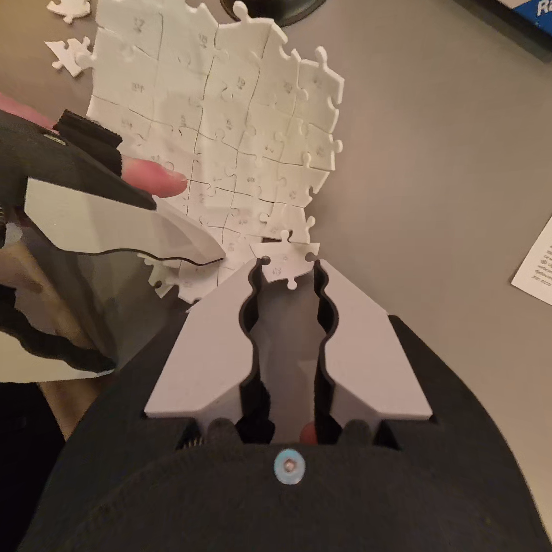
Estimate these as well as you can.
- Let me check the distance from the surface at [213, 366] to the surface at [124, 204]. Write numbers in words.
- Eight centimetres
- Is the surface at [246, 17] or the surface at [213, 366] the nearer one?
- The surface at [213, 366]
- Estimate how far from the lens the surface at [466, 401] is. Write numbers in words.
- Six centimetres
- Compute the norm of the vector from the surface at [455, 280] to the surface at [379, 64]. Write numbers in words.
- Fourteen centimetres
